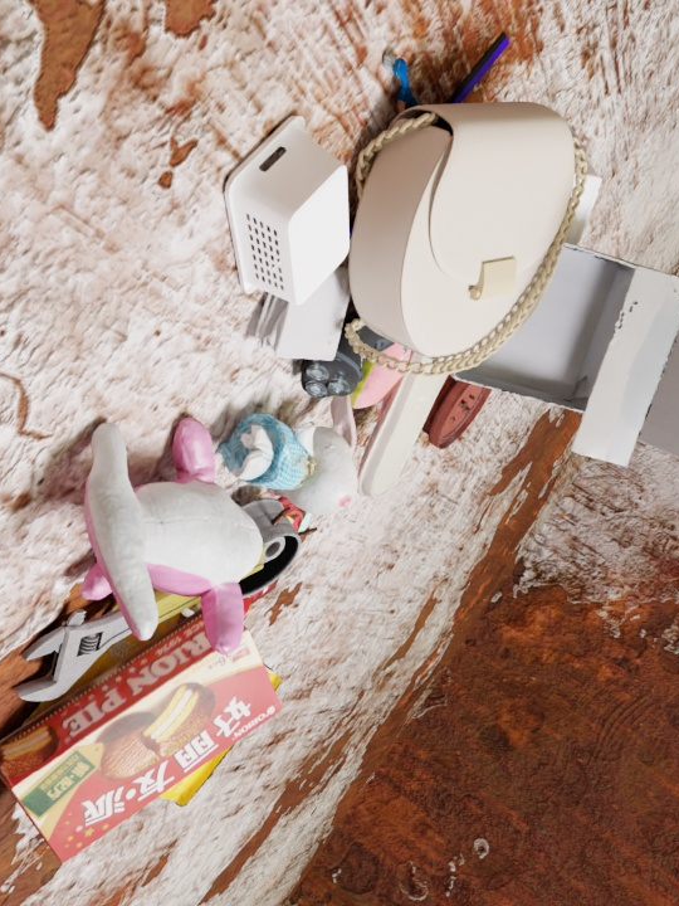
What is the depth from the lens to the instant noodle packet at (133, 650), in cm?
107.6
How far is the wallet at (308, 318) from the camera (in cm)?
94.8
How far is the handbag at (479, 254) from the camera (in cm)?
96.3
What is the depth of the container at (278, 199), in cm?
81.9
